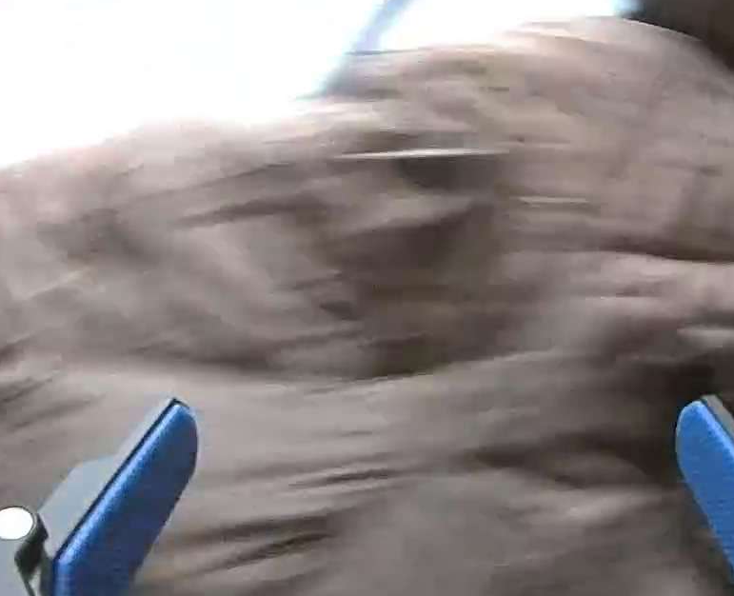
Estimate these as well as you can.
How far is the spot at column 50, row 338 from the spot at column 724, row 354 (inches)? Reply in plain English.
Approximately 10.3 inches.
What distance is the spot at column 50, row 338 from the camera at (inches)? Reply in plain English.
The depth is 8.6 inches.
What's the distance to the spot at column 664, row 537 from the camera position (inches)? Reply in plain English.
The camera is 6.9 inches from the spot at column 664, row 537.
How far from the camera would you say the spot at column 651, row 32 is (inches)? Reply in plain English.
I'd say 10.7 inches.
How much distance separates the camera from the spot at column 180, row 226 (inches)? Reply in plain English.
Close to 9.2 inches.
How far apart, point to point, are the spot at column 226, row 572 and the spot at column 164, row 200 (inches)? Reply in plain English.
Approximately 6.0 inches.
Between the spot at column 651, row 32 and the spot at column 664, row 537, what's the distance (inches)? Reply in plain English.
Close to 10.2 inches.
